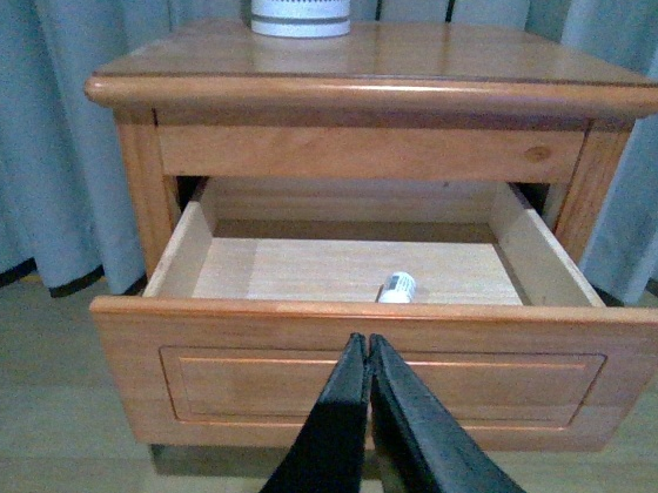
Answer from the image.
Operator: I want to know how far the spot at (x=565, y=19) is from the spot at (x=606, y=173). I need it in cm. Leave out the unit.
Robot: 33.9
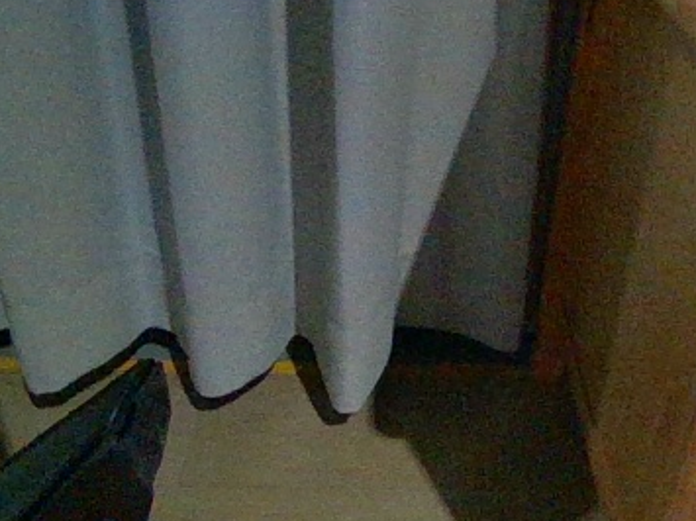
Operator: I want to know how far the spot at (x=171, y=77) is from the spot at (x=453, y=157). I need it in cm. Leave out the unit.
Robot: 26.3
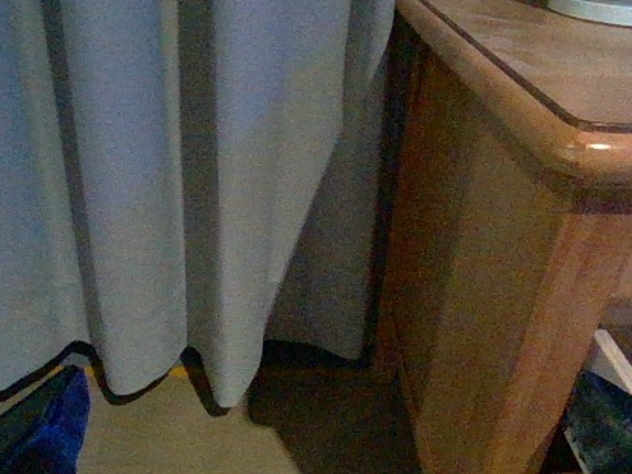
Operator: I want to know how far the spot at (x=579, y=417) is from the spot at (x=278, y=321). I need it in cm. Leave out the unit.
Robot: 71.9
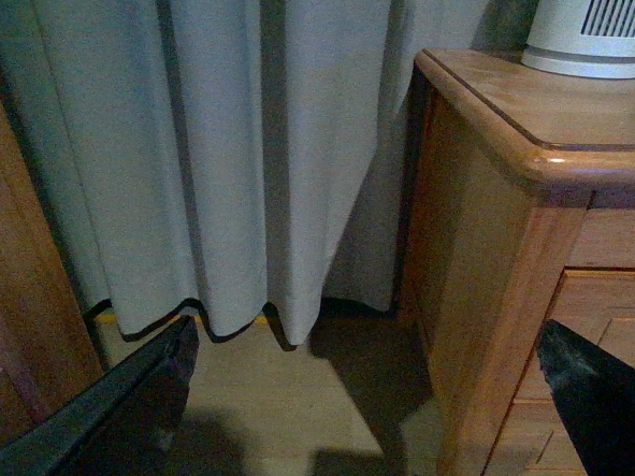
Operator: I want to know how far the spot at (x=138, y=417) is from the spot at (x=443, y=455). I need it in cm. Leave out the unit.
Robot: 51.4
